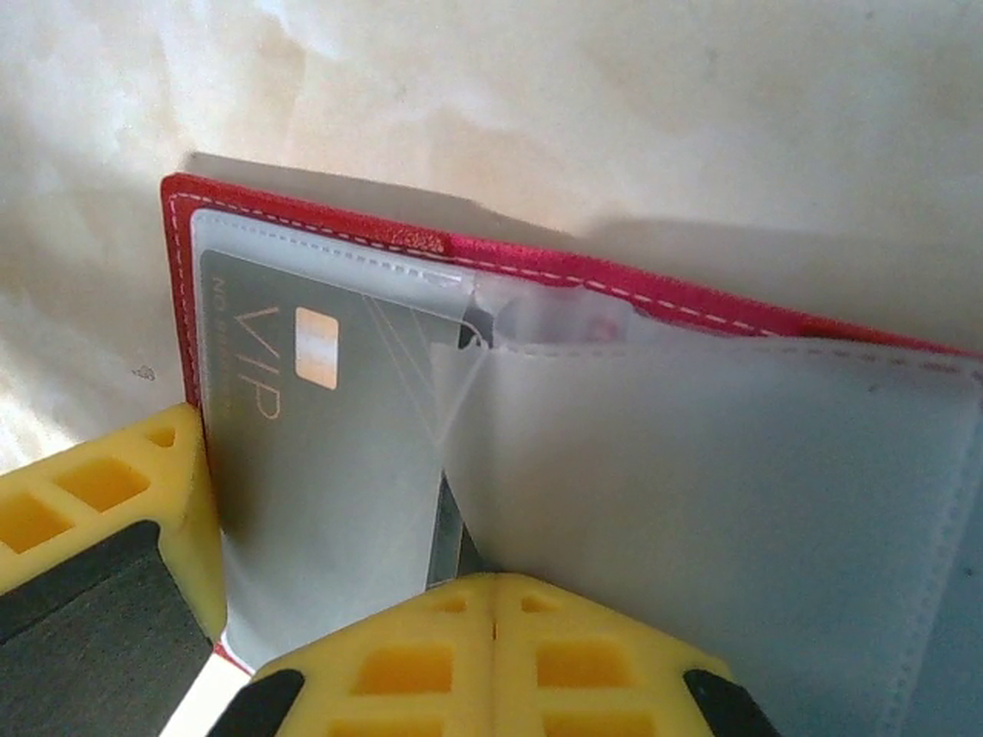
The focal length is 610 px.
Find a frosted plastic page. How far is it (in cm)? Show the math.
Location: (759, 499)
Edges: (470, 528), (957, 542)
Size in pixels = sqrt((957 - 470)^2 + (542 - 528)^2) = 487 px
Real size: about 5.8 cm
Depth = focal length * real size / size in pixels = 610 * 5.8 / 487 = 7.3 cm
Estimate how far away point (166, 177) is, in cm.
10.6
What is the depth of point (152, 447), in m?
0.100
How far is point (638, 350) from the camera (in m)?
0.072
